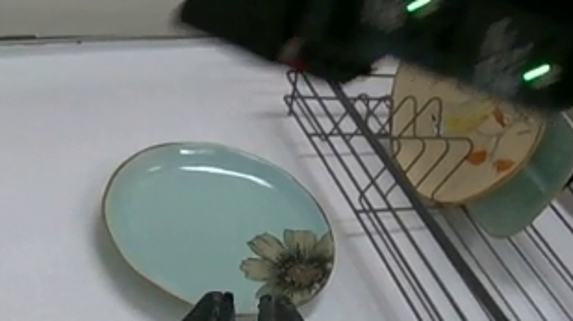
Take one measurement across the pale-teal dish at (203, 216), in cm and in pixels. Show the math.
Physical span ≈ 19.5 cm
Edges: (105, 202), (333, 251)
Span in pixels = √((333 − 105)² + (251 − 202)²) = 233 px
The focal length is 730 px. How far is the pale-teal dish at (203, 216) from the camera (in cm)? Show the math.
Distance = focal length × physical span ÷ span in pixels = 730 × 19.5 ÷ 233 = 61.1 cm
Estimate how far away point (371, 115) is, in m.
0.822
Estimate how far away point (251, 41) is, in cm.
35.5
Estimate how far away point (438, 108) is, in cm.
71.8
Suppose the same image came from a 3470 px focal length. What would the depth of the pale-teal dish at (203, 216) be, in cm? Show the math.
Distance = focal length × physical span ÷ span in pixels = 3470 × 19.5 ÷ 233 = 290.4 cm
